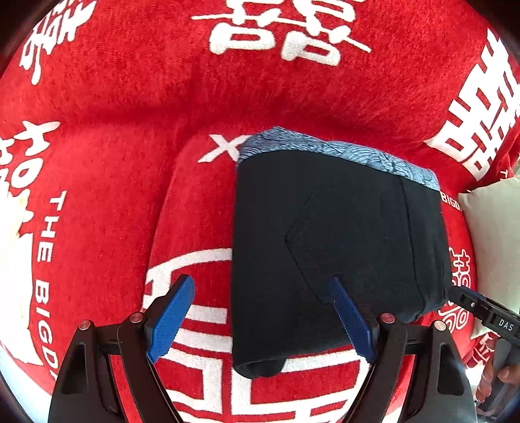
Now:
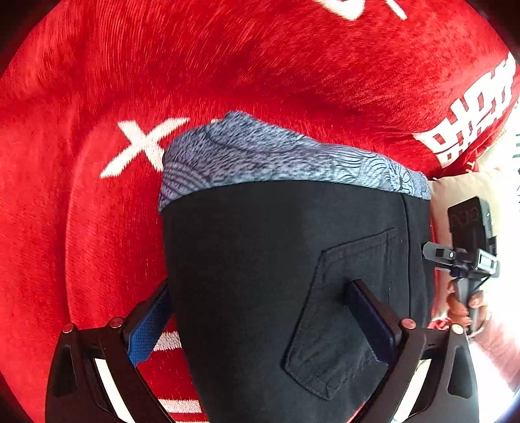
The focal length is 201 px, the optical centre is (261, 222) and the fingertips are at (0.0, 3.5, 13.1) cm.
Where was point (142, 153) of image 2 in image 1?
[226, 151]
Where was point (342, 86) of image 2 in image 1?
[346, 109]
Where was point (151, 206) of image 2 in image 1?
[229, 177]
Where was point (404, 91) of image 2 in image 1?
[393, 104]
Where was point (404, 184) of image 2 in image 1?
[398, 168]
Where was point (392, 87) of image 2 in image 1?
[382, 102]
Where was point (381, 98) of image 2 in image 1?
[379, 113]
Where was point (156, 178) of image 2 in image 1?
[234, 164]
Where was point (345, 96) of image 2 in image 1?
[352, 116]
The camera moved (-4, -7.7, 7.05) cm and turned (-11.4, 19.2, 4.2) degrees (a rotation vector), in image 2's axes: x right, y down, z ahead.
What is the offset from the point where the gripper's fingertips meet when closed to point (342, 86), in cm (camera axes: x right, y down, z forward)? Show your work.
Match in image 1: (346, 109)
Lens distortion: large, but it has little effect on this depth
Corrected for the turn = (346, 109) rotated by (11.4, -19.2, -4.2) degrees = (270, 57)
Parallax in x = 270 − 342 = -72 px
Pixels from centre = 270 − 261 = 9 px
Depth = (focal length × move right − pixels from centre × move ahead) ÷ parallax = (201 × (-4) − 9 × 7.05) ÷ (-72) = (-804 − 63.45) ÷ (-72) = -867.45 ÷ (-72) = 12.0 cm
Right of the camera ≈ 6.3 cm
Down from the camera ≈ -10.5 cm
Offset = (right, down, depth) − fingertips = (6.3, -10.5, 12.0) − (0.0, 3.5, 13.1) = (6.3, -14.0, -1.1) cm
Would the fingertips close on that exact spot? no
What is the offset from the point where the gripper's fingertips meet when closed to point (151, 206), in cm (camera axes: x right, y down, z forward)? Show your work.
Match in image 1: (229, 177)
Lens distortion: large, but it has little effect on this depth
Corrected for the turn = (229, 177) rotated by (11.4, -19.2, -4.2) degrees = (142, 129)
Parallax in y = 129 − 206 = -77 px
Pixels from centre = 129 − 222 = -93 px
Depth = (focal length × move down − pixels from centre × move ahead) ÷ parallax = (201 × (-7.7) − (-93) × 7.05) ÷ (-77) = (-1547.7 − (-655.65)) ÷ (-77) = -892.05 ÷ (-77) = 11.6 cm
Right of the camera ≈ -7.1 cm
Down from the camera ≈ -1.0 cm
Offset = (right, down, depth) − fingertips = (-7.1, -1.0, 11.6) − (0.0, 3.5, 13.1) = (-7.1, -4.5, -1.5) cm
Would the fingertips close on that exact spot? no
